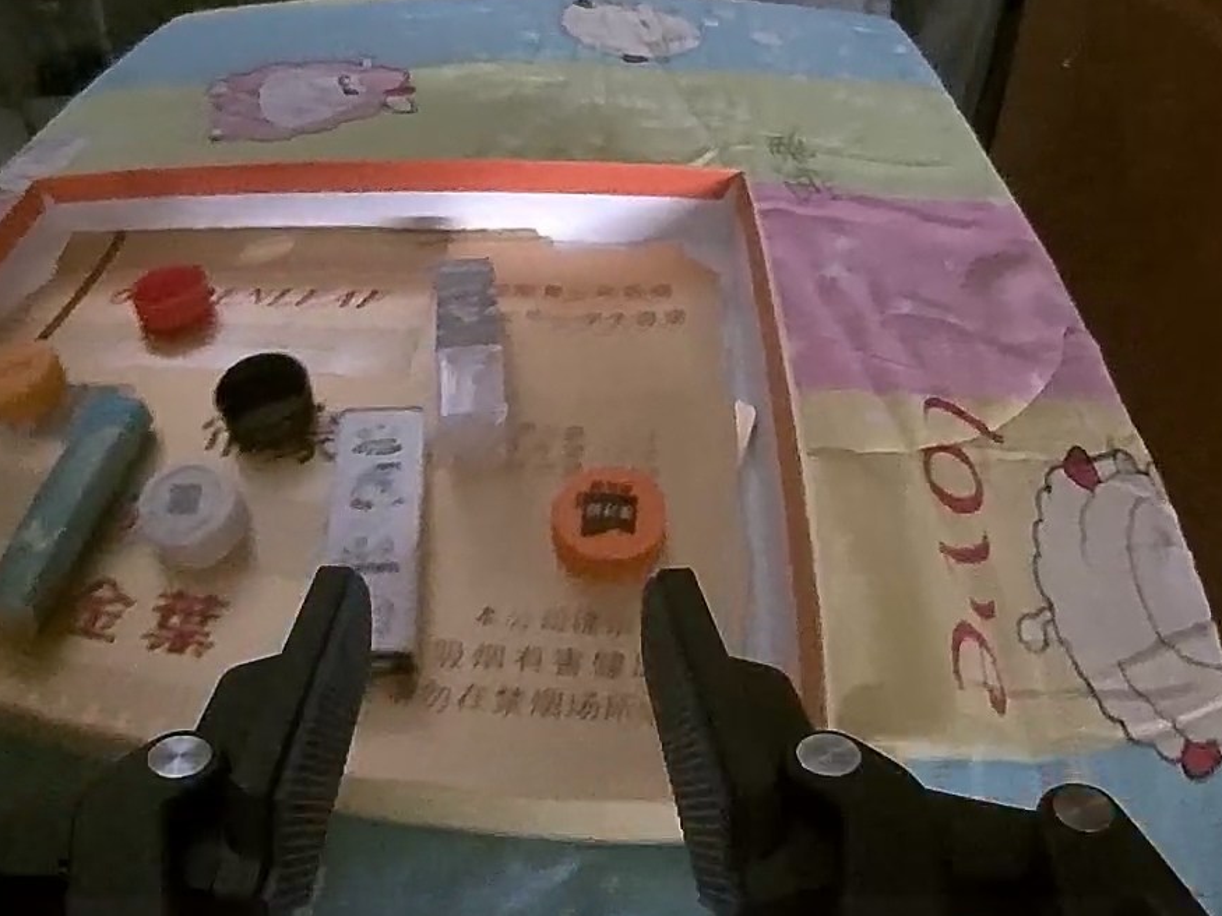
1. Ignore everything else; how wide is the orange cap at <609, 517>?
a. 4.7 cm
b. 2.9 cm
b
